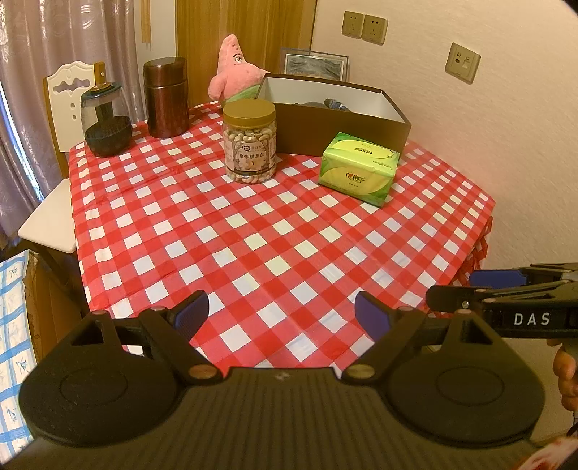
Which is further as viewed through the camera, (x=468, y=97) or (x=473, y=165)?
(x=473, y=165)

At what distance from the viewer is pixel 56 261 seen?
92.8 centimetres

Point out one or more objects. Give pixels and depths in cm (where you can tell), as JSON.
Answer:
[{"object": "dark glass jar", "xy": [107, 120]}, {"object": "white chair", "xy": [68, 109], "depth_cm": 75.7}, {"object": "brown open box", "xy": [347, 127], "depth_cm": 52.3}, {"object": "pink star plush", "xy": [235, 70], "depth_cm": 63.6}, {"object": "brown canister", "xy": [165, 97], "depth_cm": 53.6}, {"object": "green tissue pack", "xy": [358, 168], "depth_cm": 44.5}]

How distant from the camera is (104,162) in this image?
1.695 ft

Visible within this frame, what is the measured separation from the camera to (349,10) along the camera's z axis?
0.64m

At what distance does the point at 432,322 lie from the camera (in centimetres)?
8.1

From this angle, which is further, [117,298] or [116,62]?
[116,62]

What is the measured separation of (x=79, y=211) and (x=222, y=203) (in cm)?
28.5

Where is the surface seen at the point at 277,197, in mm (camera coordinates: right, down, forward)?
(-9, -56, 484)

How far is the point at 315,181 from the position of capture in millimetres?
522

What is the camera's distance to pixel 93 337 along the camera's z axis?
71 millimetres

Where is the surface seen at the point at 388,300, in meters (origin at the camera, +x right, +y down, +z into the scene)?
(0.148, 0.100, 0.349)

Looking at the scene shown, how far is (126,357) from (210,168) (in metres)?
0.51

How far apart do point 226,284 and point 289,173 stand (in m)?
0.27

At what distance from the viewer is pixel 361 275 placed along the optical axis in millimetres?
379

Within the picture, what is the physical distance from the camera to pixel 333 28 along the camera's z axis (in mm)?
729

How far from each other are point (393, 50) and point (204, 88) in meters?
0.59

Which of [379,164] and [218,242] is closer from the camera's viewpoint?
[218,242]
